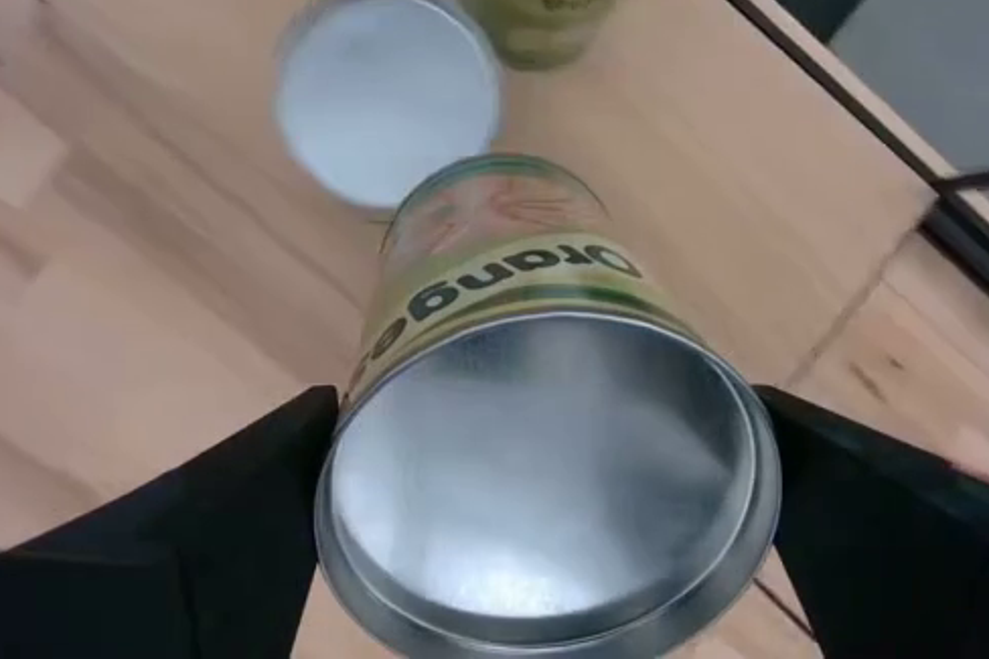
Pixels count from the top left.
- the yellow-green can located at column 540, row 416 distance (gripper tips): 1.1 centimetres
